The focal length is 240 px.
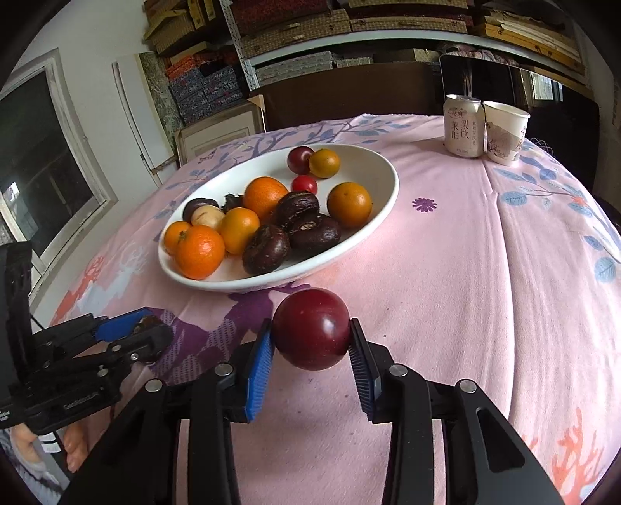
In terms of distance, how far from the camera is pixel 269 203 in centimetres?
20.6

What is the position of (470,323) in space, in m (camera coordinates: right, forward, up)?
(0.099, 0.122, -0.036)

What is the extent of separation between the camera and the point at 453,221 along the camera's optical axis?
187 millimetres

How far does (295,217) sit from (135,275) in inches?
9.38

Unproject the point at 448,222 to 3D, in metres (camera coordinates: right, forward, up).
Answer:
(0.122, 0.187, 0.038)

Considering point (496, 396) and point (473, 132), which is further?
point (473, 132)

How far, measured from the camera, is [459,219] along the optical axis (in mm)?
187

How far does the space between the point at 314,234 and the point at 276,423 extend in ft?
0.420

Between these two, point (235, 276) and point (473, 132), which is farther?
point (473, 132)

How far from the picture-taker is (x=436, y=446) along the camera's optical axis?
3.18 inches

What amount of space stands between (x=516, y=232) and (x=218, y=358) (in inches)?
10.48

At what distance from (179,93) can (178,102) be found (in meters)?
0.070

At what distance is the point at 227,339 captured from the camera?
0.524ft

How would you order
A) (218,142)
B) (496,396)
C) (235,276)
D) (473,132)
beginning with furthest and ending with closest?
(218,142) > (473,132) > (235,276) > (496,396)

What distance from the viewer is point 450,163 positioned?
0.261 metres

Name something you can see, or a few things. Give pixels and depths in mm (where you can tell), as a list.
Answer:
- dark red plum [311, 328]: 101 mm
- paper cup [504, 134]
- drink can [464, 126]: 237 mm

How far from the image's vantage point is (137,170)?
1037mm

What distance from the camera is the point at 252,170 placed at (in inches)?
12.53
